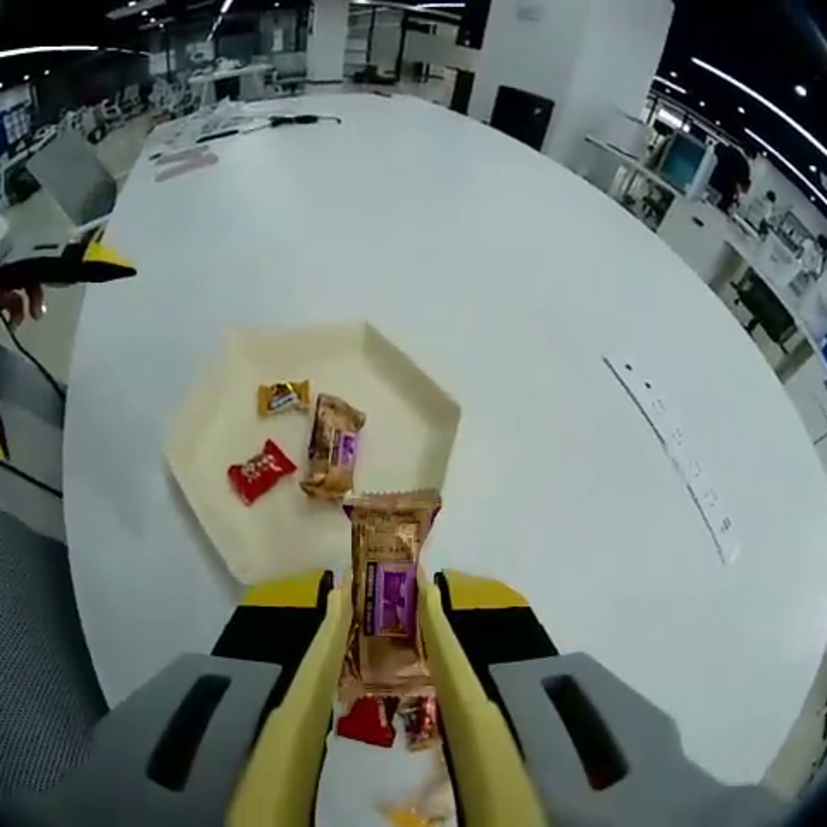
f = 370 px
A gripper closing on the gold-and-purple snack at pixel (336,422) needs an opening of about 3 centimetres.
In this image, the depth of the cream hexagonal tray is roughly 23 centimetres.
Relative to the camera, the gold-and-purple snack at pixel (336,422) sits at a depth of 26 centimetres.
